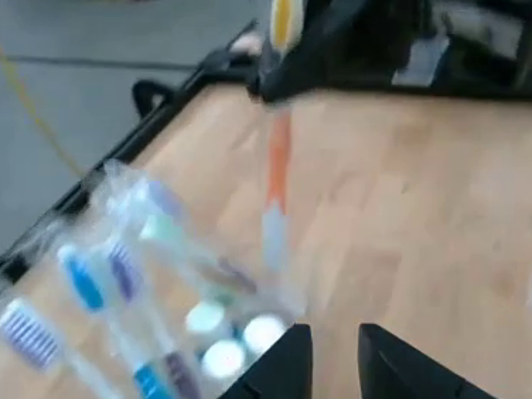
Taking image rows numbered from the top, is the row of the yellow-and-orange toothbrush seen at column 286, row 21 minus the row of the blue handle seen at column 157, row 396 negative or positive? Negative
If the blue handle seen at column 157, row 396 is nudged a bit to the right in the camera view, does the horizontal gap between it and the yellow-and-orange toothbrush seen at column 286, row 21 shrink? Yes
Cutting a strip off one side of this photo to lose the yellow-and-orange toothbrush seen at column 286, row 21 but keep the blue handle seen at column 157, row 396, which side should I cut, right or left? Right
